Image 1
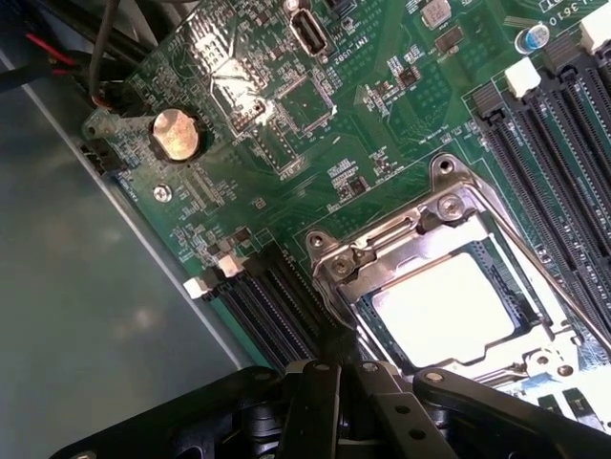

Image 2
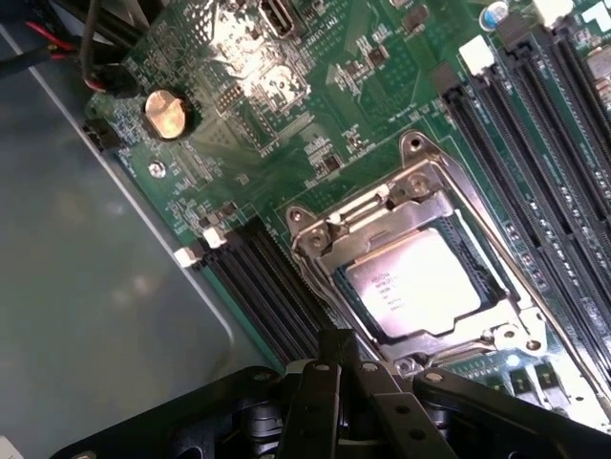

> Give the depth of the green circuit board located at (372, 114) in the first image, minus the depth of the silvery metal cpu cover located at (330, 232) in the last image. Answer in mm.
-23 mm.
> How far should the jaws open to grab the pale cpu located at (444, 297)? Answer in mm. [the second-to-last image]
42 mm.
